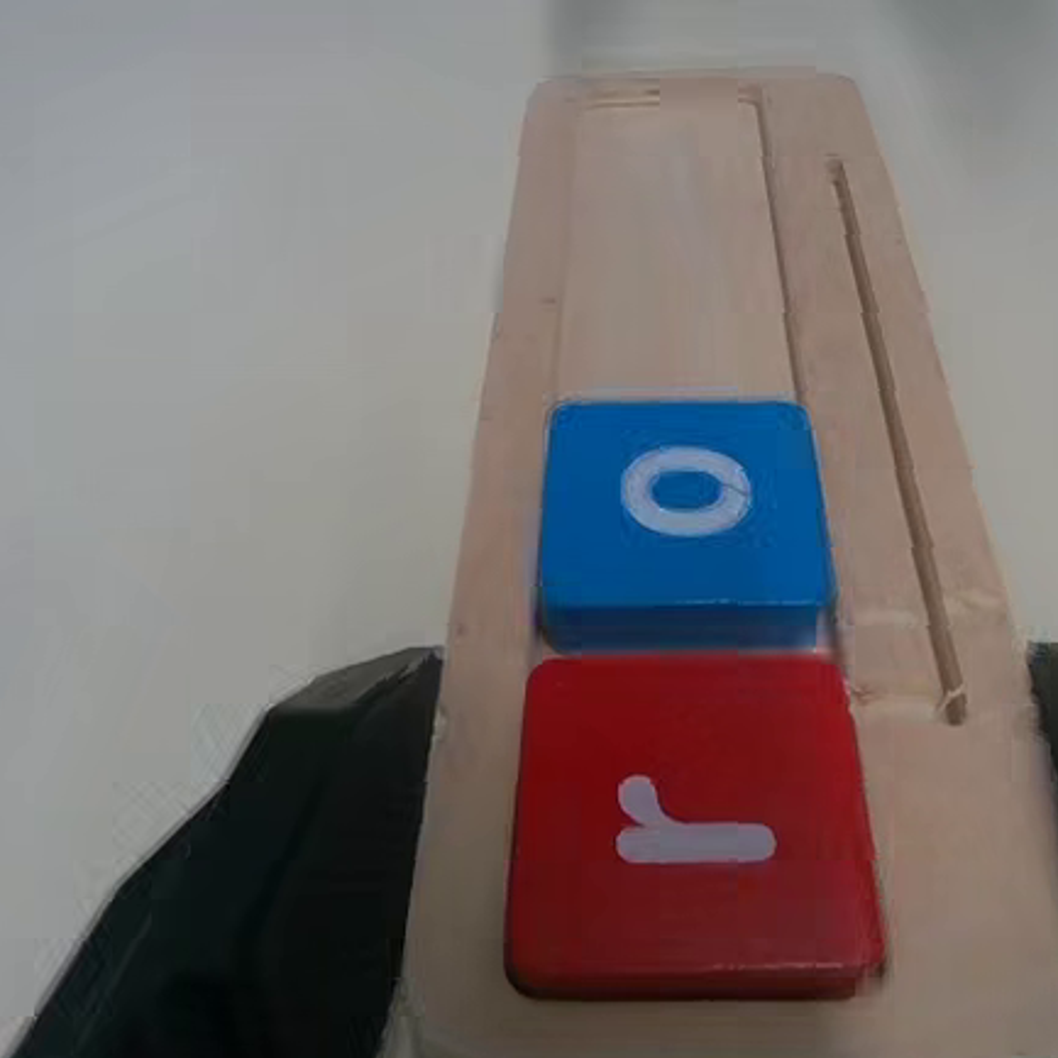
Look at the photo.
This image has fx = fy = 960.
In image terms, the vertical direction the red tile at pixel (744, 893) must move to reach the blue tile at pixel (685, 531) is up.
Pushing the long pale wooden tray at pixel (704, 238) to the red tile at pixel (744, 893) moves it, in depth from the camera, closer
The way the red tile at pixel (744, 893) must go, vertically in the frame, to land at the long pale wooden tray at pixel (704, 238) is up.
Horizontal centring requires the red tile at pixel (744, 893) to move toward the left.
